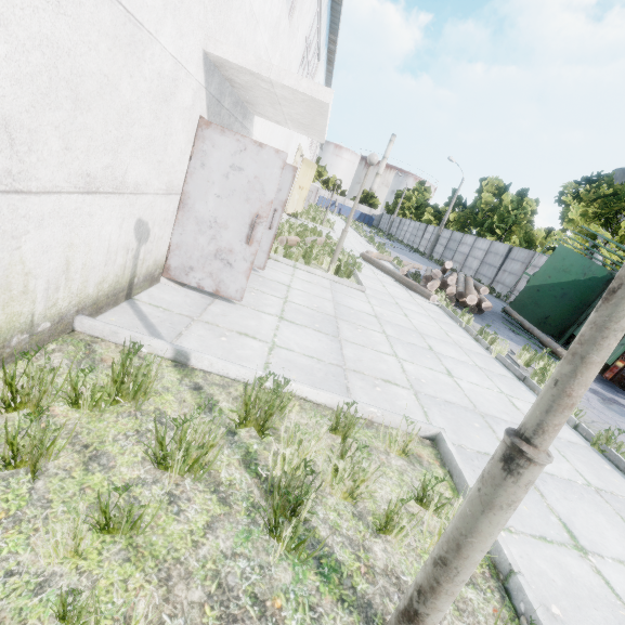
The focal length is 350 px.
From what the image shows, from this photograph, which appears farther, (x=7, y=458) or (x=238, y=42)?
(x=238, y=42)

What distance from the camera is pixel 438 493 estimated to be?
2.61 meters

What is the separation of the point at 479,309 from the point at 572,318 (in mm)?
4250

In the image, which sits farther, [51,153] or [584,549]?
[584,549]

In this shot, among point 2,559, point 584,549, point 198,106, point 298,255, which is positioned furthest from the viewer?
point 298,255

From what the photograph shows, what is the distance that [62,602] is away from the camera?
142 centimetres

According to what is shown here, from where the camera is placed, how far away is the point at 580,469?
423 centimetres

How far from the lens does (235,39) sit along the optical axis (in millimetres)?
4644

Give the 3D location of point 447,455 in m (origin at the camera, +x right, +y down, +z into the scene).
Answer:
(1.32, 1.39, 3.34)

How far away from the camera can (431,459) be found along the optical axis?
11.0ft

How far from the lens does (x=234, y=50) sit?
3.80 meters

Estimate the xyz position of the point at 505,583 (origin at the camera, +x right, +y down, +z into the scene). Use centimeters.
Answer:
(129, 180, 229)

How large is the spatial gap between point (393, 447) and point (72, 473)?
96.3 inches

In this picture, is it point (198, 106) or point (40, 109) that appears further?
point (198, 106)

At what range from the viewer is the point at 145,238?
4115 millimetres

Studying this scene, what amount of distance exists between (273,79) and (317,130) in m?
2.07

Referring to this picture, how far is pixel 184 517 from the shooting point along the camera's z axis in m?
2.02

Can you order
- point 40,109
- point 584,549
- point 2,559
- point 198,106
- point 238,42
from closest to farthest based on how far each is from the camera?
point 2,559, point 40,109, point 584,549, point 198,106, point 238,42

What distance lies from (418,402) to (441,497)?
185 cm

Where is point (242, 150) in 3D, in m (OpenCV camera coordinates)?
(-0.91, -2.11, 4.51)

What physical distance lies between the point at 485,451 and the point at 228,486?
298 cm

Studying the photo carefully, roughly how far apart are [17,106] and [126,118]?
110 cm

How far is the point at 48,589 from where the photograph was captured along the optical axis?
1.54 metres
